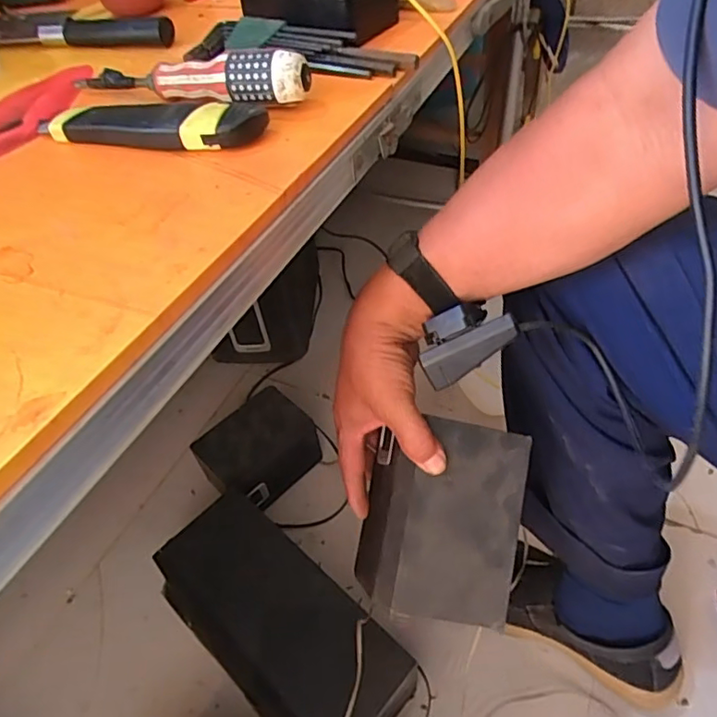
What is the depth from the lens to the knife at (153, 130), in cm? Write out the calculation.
Opposite edges: (39, 125), (268, 125)
Physical size across the line of sight ≈ 14.5 cm
Apparent size = 268 − 39 = 229 px
Focal length ≈ 550 px
Depth = focal length × physical size / apparent size = 550 × 14.5 / 229 = 34.8 cm
